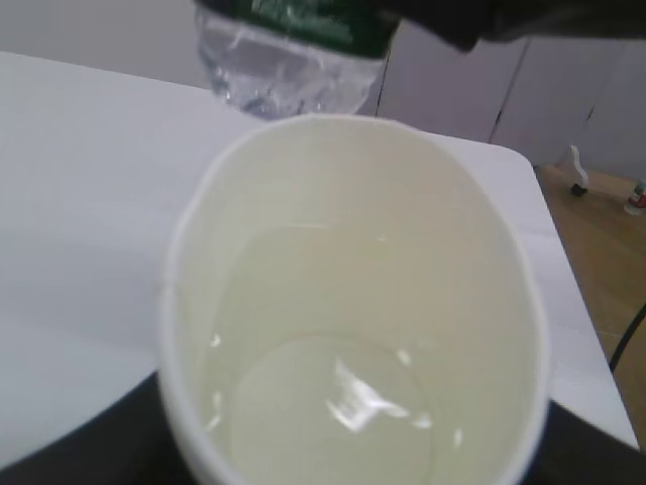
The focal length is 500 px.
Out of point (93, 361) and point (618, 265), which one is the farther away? point (618, 265)
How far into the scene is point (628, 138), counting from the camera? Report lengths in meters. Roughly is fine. around 1.7m
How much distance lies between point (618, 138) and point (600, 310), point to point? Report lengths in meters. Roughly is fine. around 0.7m
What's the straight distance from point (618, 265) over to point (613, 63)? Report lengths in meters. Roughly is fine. around 0.6m
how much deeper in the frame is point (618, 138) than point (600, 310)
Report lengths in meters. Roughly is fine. around 0.4m
